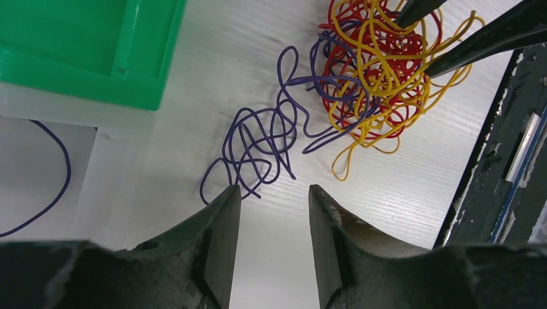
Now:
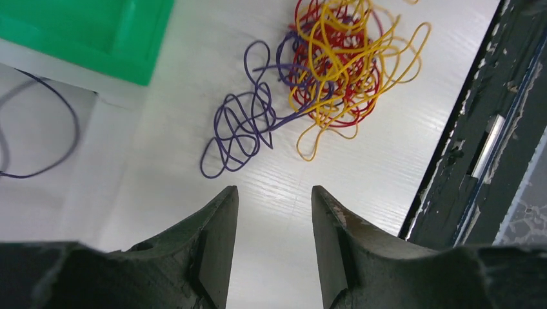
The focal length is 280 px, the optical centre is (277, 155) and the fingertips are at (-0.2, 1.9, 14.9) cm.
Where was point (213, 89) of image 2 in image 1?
[229, 104]
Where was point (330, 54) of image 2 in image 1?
[382, 61]
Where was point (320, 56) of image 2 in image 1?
[368, 63]
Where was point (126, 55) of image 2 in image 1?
[130, 75]
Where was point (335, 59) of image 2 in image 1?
[388, 67]
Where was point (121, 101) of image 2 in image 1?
[126, 133]
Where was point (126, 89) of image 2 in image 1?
[130, 117]
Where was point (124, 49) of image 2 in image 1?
[128, 66]
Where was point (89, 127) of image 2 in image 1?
[87, 168]
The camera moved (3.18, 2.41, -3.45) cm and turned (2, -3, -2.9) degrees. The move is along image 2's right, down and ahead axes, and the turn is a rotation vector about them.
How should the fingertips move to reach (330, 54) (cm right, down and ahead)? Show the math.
Same point in image 1: (382, 61)
Lens distortion: small
Without the rotation = (382, 61) rotated by (-2, 3, 2.9) degrees = (402, 76)
Parallax in x = 402 - 330 = 72 px
Pixels from centre = 402 - 277 = 125 px
Depth = (focal length · move right - pixels from centre · move ahead) / parallax = (280 · 3.18 - 125 · (-3.45)) / 72 = (890.4 - (-431.25)) / 72 = 1321.65 / 72 = 18.4 cm
Right of the camera = (x - centre x) · depth / focal length = (330 - 277) · 18.4 / 280 = 3.5 cm
Down from the camera = (y - centre y) · depth / focal length = (54 - 155) · 18.4 / 280 = -6.6 cm
From the fingertips = (right, down, depth) - fingertips = (3.5, -6.6, 18.4) - (-0.2, 1.9, 14.9) = (3.7, -8.5, 3.5) cm
Between the fingers? no
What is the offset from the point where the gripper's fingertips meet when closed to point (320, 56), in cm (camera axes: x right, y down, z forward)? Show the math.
Same point in image 1: (368, 63)
Lens distortion: small
Without the rotation = (368, 63) rotated by (-2, 3, 2.9) degrees = (388, 77)
Parallax in x = 388 - 320 = 68 px
Pixels from centre = 388 - 277 = 111 px
Depth = (focal length · move right - pixels from centre · move ahead) / parallax = (280 · 3.18 - 111 · (-3.45)) / 68 = (890.4 - (-382.95)) / 68 = 1273.35 / 68 = 18.7 cm
Right of the camera = (x - centre x) · depth / focal length = (320 - 277) · 18.7 / 280 = 2.9 cm
Down from the camera = (y - centre y) · depth / focal length = (56 - 155) · 18.7 / 280 = -6.6 cm
From the fingertips = (right, down, depth) - fingertips = (2.9, -6.6, 18.7) - (-0.2, 1.9, 14.9) = (3.1, -8.5, 3.8) cm
Between the fingers? no
